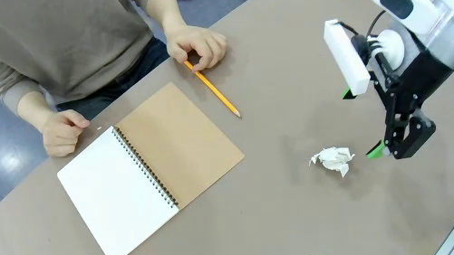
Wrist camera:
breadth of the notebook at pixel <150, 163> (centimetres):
27.8
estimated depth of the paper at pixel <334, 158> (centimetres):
46.8
